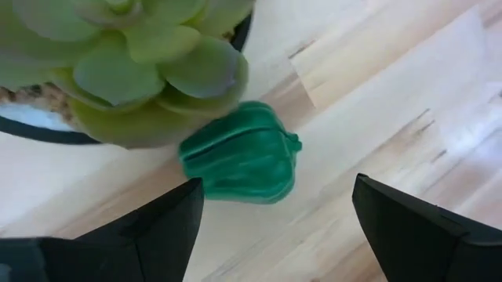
When the dark green toy pepper at (238, 153) and the potted plant at (125, 63) are compared by distance to the fingertips, the closer is the dark green toy pepper.
